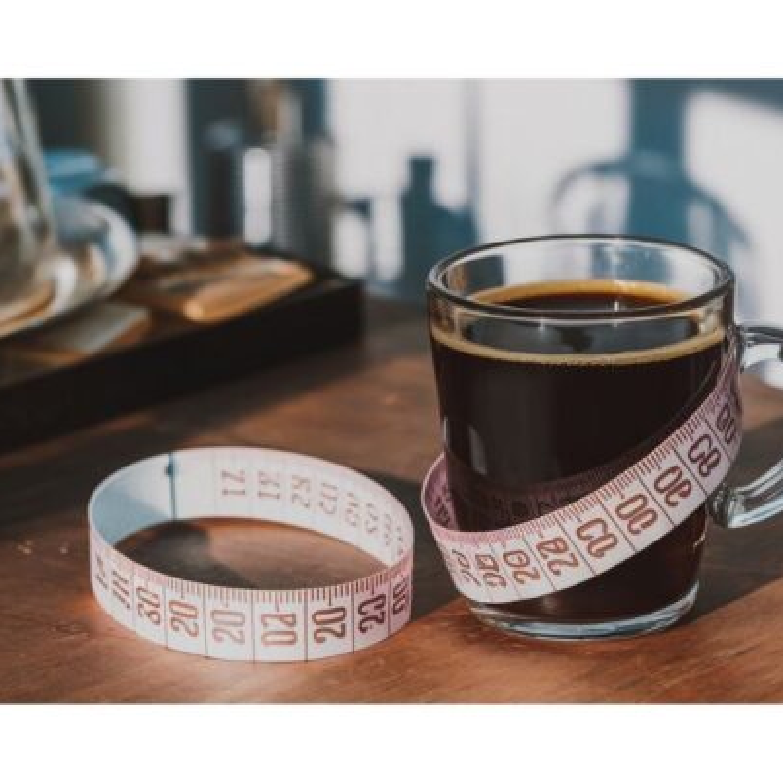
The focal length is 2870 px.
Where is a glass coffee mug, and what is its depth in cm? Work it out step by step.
Pixel: (598, 404)
Edges: (528, 240), (684, 610)
Size in the image = √((684 - 528)² + (610 - 240)²) = 402 px
Real size ≈ 11.5 cm
Distance = focal length × real size / size in the image = 2870 × 11.5 / 402 = 82.1 cm
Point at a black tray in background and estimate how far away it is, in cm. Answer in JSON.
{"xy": [129, 378], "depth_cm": 101.8}
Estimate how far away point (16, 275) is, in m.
1.04
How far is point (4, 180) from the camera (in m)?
1.05
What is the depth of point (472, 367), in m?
0.81
